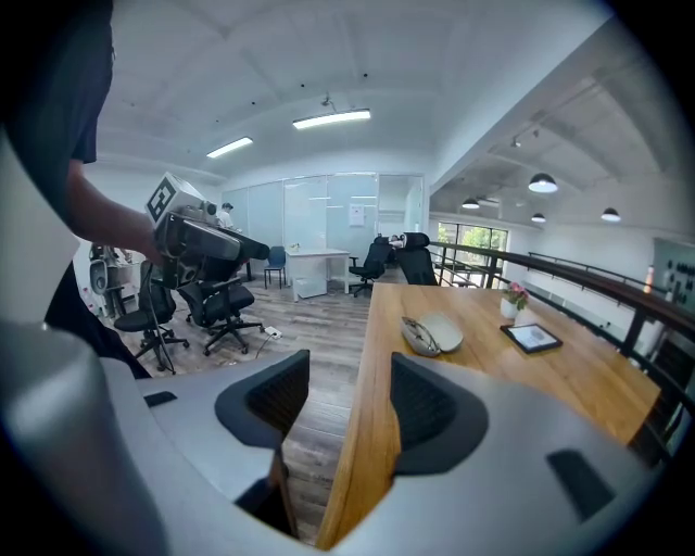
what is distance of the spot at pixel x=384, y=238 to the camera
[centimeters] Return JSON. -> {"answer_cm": 310}
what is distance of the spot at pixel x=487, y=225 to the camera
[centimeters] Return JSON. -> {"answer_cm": 494}
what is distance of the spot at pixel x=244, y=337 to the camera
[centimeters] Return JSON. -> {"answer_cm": 151}
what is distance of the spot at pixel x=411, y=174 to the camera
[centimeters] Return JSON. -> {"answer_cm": 290}
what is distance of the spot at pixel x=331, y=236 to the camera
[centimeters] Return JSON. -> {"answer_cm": 350}
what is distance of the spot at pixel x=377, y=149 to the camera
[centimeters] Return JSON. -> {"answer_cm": 288}
